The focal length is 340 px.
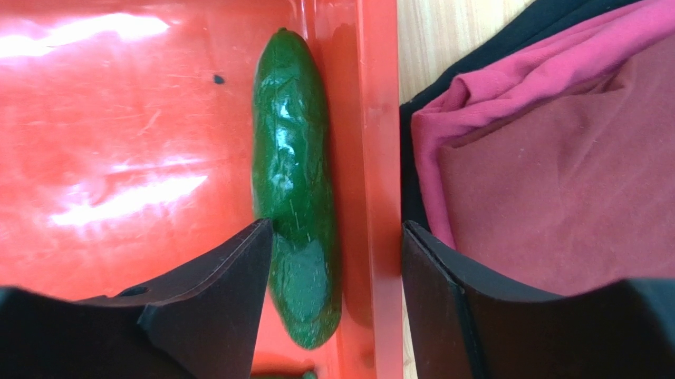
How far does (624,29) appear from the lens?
0.167m

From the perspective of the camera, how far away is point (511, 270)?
0.190 m

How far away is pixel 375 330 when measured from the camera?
0.150 meters

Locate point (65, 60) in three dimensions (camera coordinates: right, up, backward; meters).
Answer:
(-0.125, 0.060, -0.157)

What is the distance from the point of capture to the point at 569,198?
18.8cm

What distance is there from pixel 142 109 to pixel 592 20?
0.787 ft

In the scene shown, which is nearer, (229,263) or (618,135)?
(229,263)

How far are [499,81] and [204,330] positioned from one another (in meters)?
0.155

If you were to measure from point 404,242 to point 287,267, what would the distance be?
0.057 meters

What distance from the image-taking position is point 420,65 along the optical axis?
19.1 centimetres

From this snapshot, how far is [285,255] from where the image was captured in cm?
15.4

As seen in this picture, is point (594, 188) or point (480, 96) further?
point (594, 188)

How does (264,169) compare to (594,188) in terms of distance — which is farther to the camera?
(594,188)

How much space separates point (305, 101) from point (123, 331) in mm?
111

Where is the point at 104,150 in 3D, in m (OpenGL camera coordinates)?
(-0.117, 0.019, -0.172)

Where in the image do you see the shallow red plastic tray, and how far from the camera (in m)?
[118, 158], 0.174 m

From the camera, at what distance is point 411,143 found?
180 mm

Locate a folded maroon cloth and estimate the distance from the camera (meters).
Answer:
(555, 158), 0.171 meters

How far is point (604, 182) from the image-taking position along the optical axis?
188 mm
